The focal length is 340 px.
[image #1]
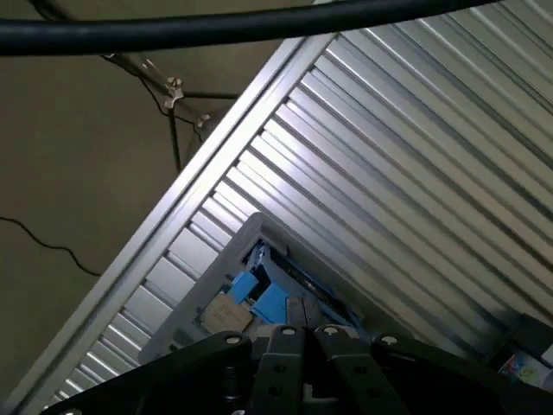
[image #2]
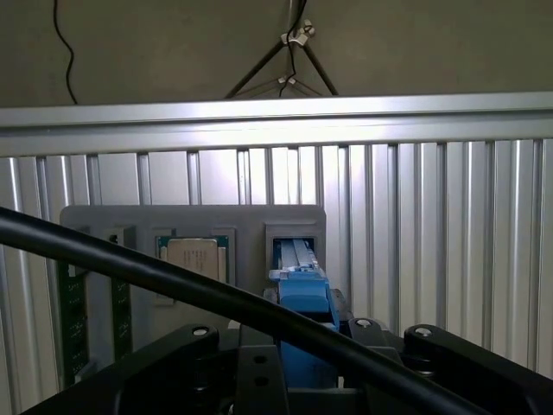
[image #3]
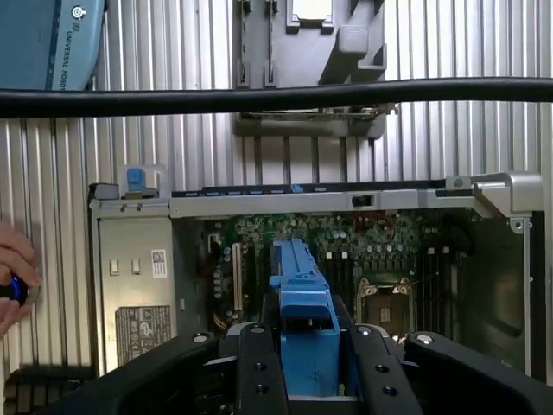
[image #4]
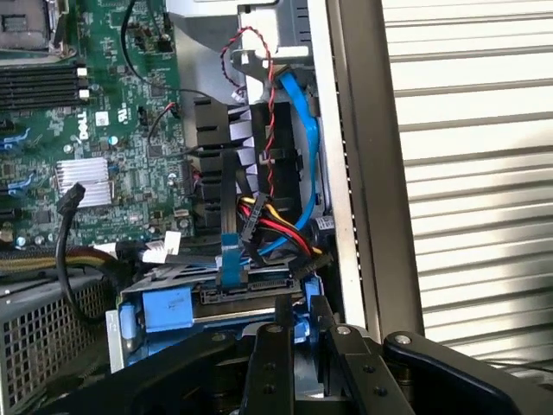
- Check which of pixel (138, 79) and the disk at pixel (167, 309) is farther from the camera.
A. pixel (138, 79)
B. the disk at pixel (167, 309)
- A
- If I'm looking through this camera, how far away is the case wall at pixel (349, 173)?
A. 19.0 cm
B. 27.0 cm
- A
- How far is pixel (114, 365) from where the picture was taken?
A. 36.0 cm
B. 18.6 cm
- B
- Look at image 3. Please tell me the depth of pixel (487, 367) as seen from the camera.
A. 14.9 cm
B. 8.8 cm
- B
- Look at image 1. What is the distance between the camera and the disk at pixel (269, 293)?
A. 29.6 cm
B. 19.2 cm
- B
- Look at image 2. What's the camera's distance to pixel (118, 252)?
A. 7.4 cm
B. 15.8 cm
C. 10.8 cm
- A
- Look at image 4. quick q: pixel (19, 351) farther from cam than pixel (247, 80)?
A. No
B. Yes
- A
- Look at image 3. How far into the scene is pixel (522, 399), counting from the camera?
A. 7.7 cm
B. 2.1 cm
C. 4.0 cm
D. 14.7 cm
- A
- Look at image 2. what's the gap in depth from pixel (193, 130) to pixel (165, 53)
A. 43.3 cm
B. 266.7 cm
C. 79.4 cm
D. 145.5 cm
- C
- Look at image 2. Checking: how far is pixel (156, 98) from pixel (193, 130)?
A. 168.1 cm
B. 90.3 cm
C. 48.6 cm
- B
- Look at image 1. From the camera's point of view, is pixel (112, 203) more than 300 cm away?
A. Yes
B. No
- B
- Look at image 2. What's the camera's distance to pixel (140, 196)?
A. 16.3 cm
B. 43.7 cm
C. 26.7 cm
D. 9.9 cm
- C
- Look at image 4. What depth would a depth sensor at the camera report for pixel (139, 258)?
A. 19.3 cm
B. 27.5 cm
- B
